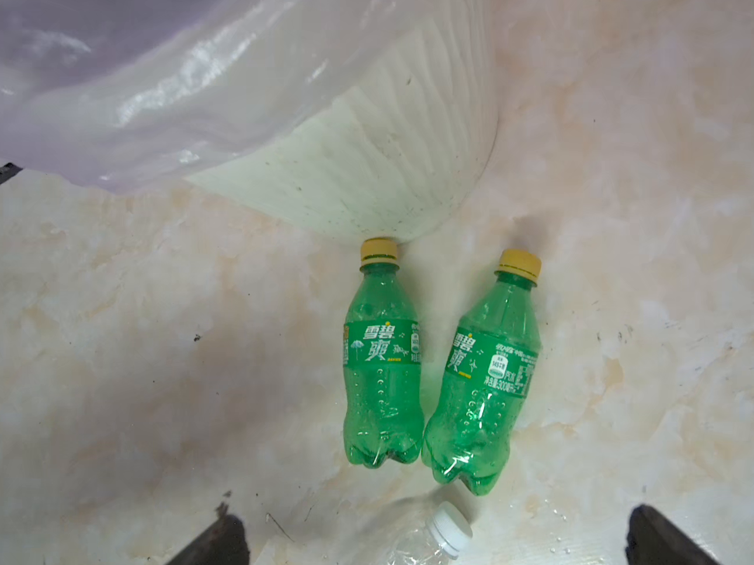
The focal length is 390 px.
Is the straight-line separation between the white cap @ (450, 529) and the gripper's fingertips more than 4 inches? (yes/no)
yes
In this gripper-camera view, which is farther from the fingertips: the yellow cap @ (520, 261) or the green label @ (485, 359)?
the yellow cap
